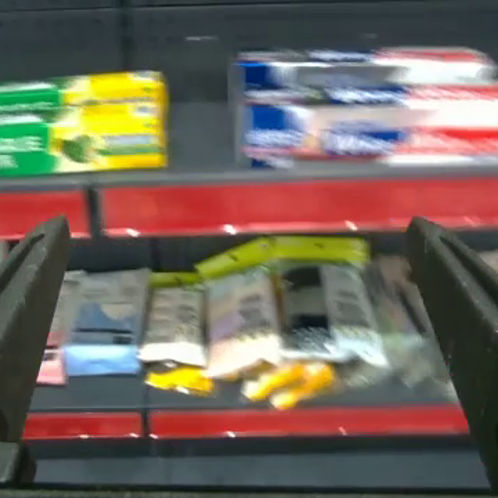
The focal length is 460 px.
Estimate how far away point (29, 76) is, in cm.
56.4
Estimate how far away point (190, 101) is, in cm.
48.2
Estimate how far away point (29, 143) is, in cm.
37.2
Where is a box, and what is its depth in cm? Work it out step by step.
Position in the image: (89, 137)
Endpoints: (45, 115), (48, 173)
Size in the image = sqrt((48 - 45)^2 + (173 - 115)^2) = 58 px
Real size ≈ 4.8 cm
Distance = focal length * real size / size in the image = 460 * 4.8 / 58 = 38.1 cm
